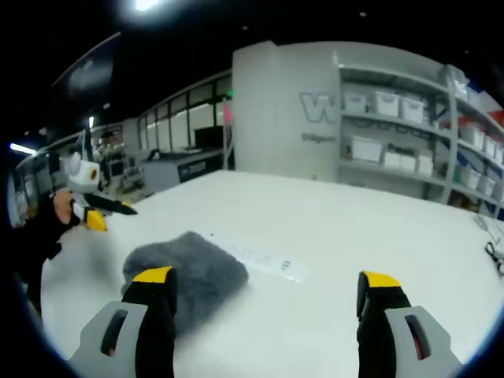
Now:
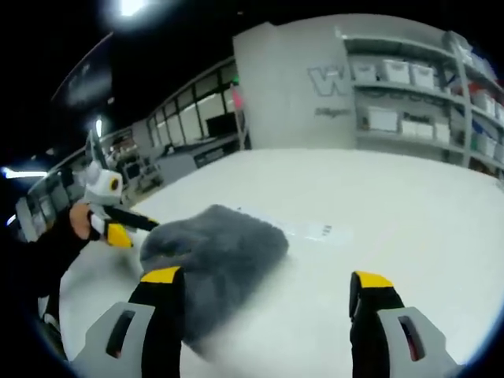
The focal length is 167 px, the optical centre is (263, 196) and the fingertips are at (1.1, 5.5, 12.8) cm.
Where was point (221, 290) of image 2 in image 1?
[191, 307]
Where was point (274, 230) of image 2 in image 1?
[237, 263]
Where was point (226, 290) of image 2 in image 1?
[194, 308]
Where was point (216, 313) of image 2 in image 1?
[186, 326]
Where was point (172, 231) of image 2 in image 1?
[152, 254]
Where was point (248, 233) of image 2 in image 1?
[216, 264]
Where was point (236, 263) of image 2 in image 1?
[204, 287]
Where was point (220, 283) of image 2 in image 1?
[190, 301]
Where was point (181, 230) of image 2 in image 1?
[159, 253]
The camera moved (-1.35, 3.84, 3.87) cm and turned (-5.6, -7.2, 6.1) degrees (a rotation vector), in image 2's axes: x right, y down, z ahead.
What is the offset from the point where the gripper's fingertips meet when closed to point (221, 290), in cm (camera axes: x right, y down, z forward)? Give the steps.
Match in image 1: (191, 307)
Lens distortion: too large to triangulate
Estimated depth ≈ 14.8 cm
Right of the camera ≈ -4.3 cm
Down from the camera ≈ 9.7 cm
From the fingertips = (right, down, depth) - fingertips = (-4.3, 9.7, 14.8) - (1.1, 5.5, 12.8) = (-5.4, 4.2, 2.0) cm
Between the fingers? no
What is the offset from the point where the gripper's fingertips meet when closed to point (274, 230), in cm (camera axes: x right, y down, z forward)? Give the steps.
Match in image 1: (237, 263)
Lens distortion: too large to triangulate
Estimated depth ≈ 22.0 cm
Right of the camera = (x - centre x) × depth / focal length = (274 - 263) × 22.0 / 167 = 1.4 cm
Down from the camera = (y - centre y) × depth / focal length = (230 - 196) × 22.0 / 167 = 4.5 cm
From the fingertips = (right, down, depth) - fingertips = (1.4, 4.5, 22.0) - (1.1, 5.5, 12.8) = (0.3, -1.0, 9.2) cm
Between the fingers? no
